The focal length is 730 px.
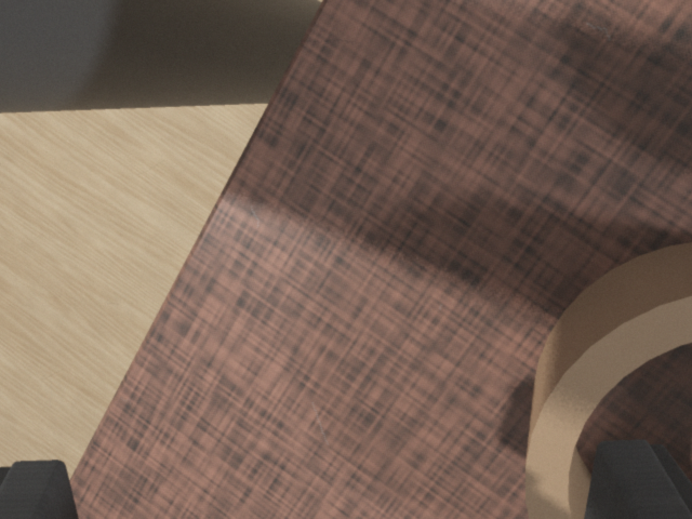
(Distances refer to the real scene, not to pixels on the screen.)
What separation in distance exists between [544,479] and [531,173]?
0.080 meters

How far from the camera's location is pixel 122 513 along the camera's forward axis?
26.3 centimetres

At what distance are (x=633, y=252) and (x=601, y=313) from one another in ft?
0.109

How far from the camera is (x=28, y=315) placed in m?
1.068

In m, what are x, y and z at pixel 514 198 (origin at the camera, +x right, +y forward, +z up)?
(0.046, 0.200, 0.017)

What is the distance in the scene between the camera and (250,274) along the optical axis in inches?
8.98

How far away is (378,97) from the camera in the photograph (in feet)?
0.672

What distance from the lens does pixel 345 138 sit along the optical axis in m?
0.210

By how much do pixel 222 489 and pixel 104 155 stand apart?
80.9 centimetres

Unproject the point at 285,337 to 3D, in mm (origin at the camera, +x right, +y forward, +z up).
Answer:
(-19, 229, -25)

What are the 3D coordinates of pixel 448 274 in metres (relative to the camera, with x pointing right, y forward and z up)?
(0.030, 0.210, -0.004)

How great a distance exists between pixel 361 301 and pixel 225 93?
0.271m

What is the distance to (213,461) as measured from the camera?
0.247m

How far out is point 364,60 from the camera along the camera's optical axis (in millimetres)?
204

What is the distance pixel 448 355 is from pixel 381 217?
4.5 cm

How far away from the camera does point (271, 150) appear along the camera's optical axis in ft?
0.713

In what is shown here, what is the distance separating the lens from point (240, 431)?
242 millimetres
